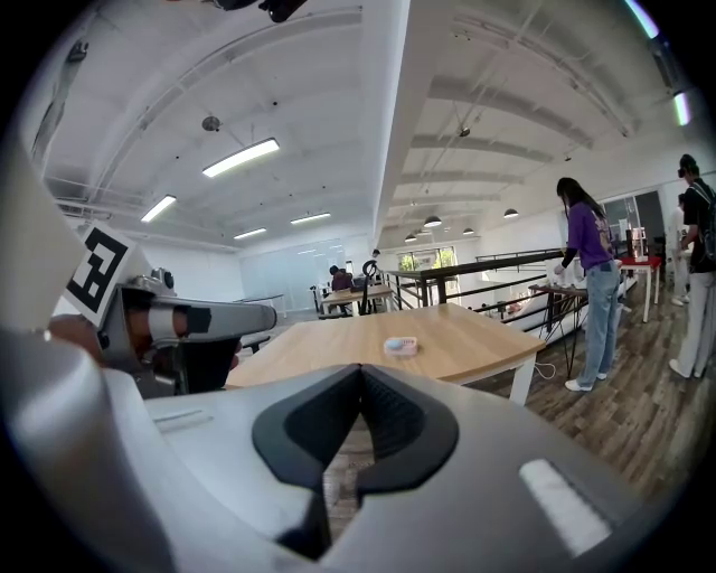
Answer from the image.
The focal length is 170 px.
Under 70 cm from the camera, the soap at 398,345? Yes.
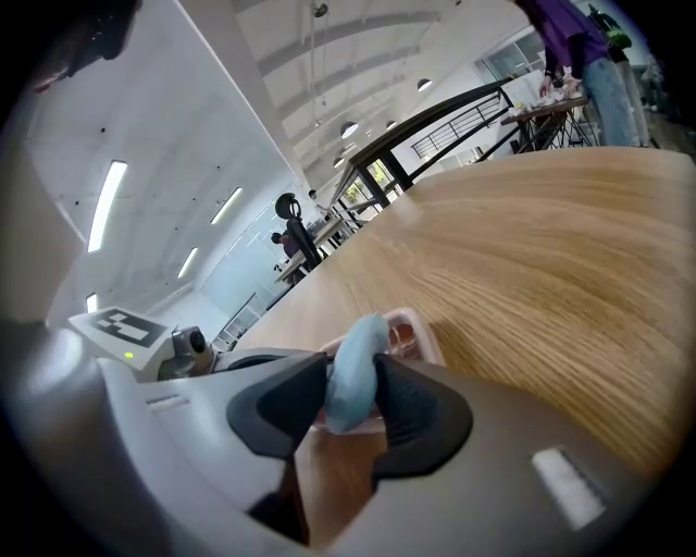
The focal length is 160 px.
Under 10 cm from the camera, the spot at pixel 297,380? Yes.
